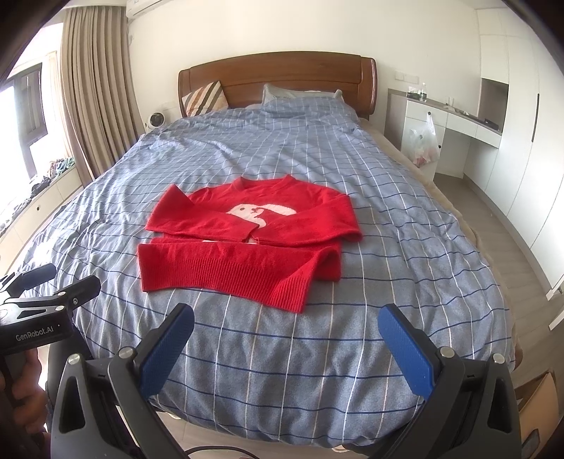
The red sweater at (243, 247) is how far from point (145, 226)? In cm, please. Round it. -> 31
Pick the farther one: point (250, 283) or point (457, 136). -> point (457, 136)
the depth at the red sweater at (243, 247)? In cm, please. Round it. -> 34
Camera-to-point (263, 126) range? In cm, please. Round it. -> 114
Check whether the distance from the camera to point (390, 165) exceeds 30 cm. (Y/N) -> Y.
How far does the camera sit from point (145, 226)? In cm, please. Round it. -> 45
Which has more distance from the camera: point (207, 126) or point (354, 345)? -> point (207, 126)
Estimate, in the real 3D scene, the distance from point (263, 126) to point (250, 283). In cm, please. Round it. -> 111
